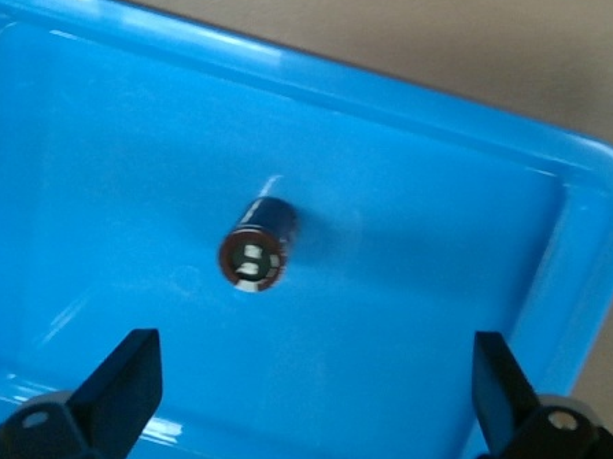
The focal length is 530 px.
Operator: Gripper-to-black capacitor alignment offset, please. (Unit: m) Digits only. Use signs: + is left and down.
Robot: (0.031, -0.016)
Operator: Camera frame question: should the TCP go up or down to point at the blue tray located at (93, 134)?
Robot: up
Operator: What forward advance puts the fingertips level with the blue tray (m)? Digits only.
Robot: 0.101
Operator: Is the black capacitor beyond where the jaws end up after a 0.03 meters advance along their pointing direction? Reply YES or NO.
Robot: YES.
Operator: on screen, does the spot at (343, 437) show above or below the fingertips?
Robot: Below.
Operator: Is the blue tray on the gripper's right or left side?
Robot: left
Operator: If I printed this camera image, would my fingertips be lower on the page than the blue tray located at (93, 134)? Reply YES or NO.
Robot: YES.
